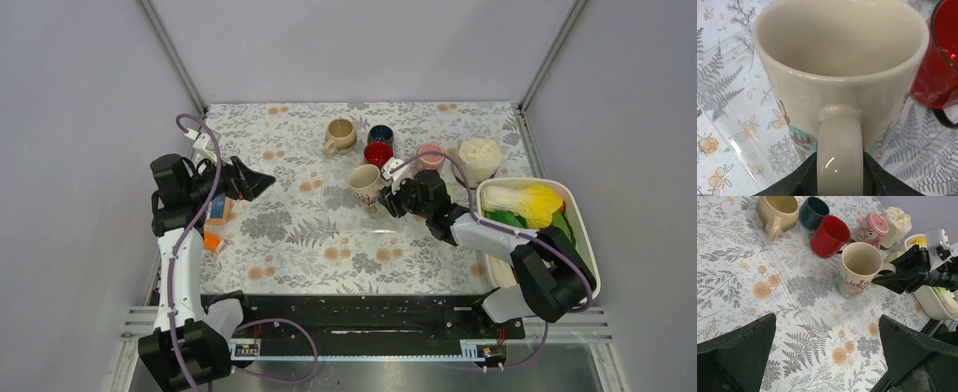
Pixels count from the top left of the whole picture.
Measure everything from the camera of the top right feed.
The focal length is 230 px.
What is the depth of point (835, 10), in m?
0.142
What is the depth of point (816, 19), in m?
0.146
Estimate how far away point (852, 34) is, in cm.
15.1
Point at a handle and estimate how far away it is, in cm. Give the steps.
Location: (841, 169)
Opposite edges: (817, 166), (862, 166)
Size in the image = 862 - 817 = 45 px
Real size ≈ 1.9 cm
Depth = focal length · real size / size in the image = 230 · 1.9 / 45 = 9.7 cm
